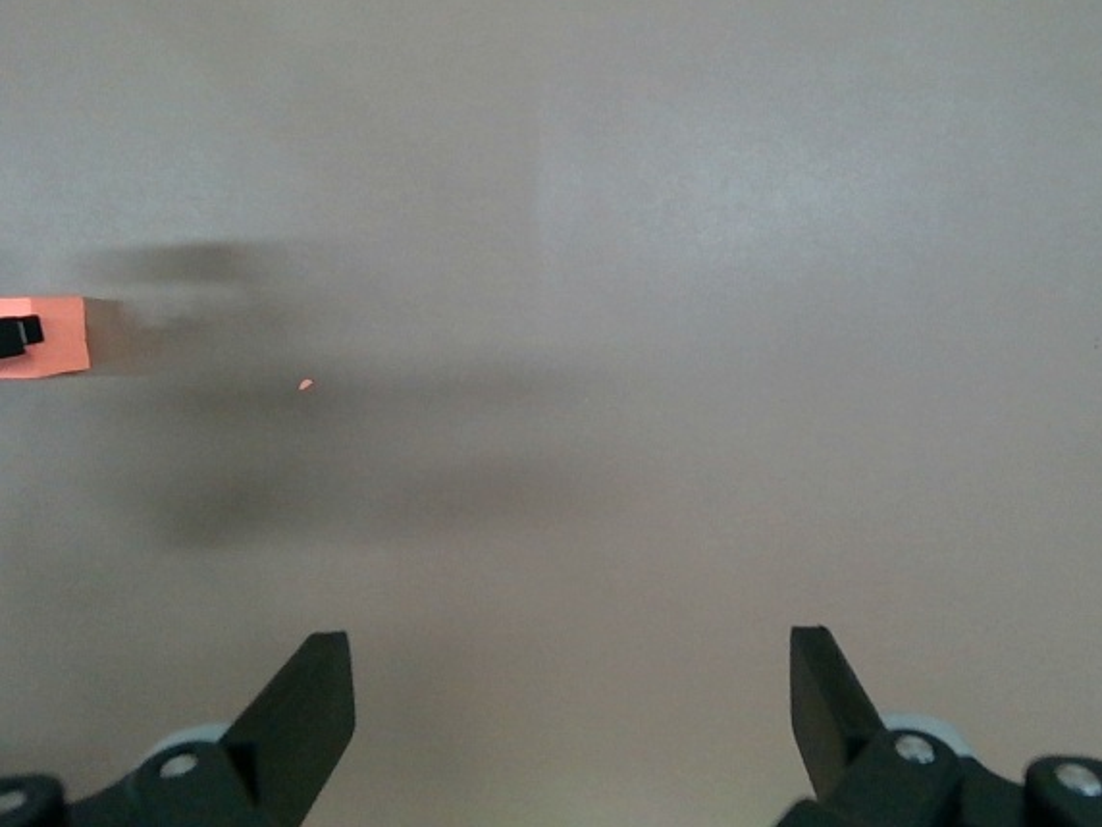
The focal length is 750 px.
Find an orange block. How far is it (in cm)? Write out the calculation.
Location: (62, 353)
Opposite edges: (45, 297), (45, 376)
Size in pixels = 376 - 297 = 79 px
True size ≈ 6.4 cm
Distance from the camera = focal length · true size / size in pixels = 750 · 6.4 / 79 = 60.8 cm
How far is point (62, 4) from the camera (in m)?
0.594
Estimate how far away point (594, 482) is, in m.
0.645
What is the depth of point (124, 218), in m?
0.618
